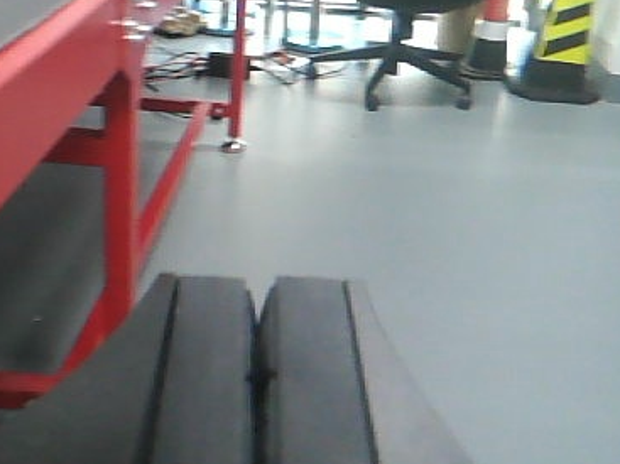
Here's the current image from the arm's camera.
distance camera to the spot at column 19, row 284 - 1.79 m.
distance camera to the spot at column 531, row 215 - 2.29 m.
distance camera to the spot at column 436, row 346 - 1.73 m.
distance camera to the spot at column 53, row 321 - 1.67 m.
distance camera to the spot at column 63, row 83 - 0.74 m.
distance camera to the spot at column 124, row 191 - 1.12 m.
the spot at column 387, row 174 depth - 2.49 m.
